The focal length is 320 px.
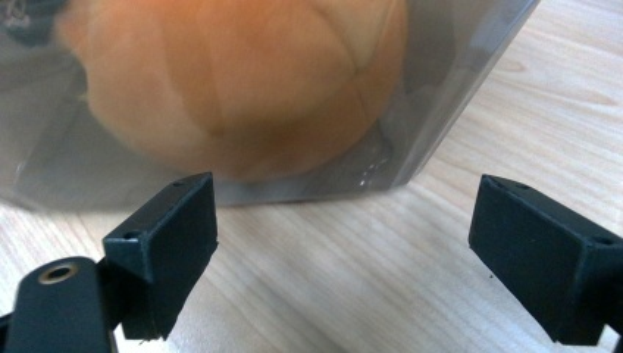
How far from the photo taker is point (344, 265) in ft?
0.424

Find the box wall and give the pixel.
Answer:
(457, 81)

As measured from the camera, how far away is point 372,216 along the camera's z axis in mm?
141

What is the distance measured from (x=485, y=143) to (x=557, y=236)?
0.112 meters

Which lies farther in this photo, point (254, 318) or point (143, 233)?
point (254, 318)

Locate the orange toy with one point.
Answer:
(243, 81)

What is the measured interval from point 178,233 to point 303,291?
0.066 metres

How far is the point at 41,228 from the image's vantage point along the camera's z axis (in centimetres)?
13.9

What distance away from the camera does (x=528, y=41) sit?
0.216m

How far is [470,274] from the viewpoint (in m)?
0.127

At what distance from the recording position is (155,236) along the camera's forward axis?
0.206ft

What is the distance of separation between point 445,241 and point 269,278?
0.246 feet

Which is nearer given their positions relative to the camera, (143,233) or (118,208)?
(143,233)

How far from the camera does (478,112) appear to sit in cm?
17.8

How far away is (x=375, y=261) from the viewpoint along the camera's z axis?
0.130 meters

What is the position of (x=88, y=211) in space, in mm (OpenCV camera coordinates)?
(-100, 16, 143)

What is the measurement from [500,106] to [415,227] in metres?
0.097

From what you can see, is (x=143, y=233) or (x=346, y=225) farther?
(x=346, y=225)

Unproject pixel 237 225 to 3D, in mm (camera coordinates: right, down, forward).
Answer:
(-32, 22, 139)
